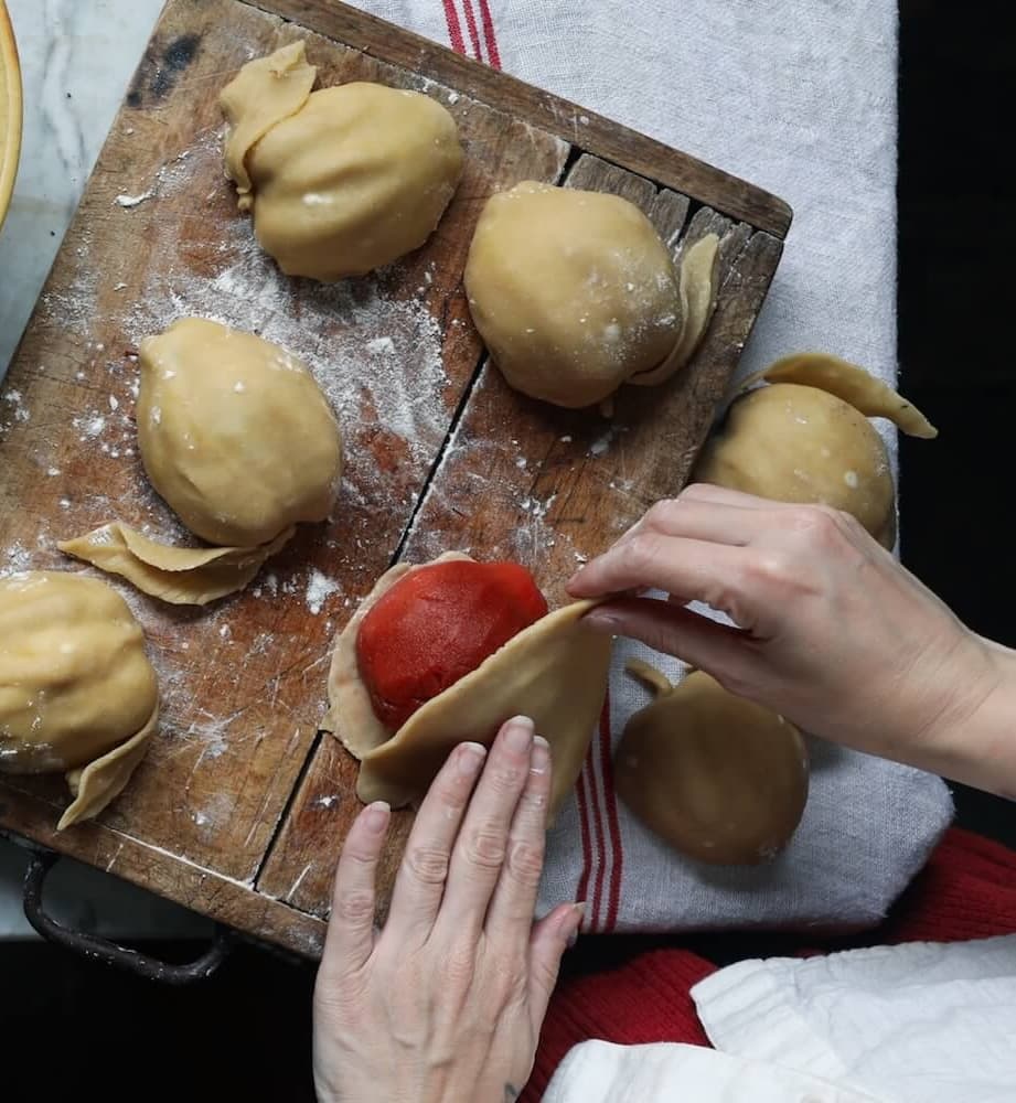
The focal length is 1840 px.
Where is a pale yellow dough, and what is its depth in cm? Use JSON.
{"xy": [222, 461], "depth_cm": 69.4}
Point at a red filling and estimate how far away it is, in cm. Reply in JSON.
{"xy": [440, 630], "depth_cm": 70.3}
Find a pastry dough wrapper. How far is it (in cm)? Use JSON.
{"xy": [477, 703], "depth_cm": 70.0}
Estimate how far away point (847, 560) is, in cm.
63.7
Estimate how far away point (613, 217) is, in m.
0.719
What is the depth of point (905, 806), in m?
0.813
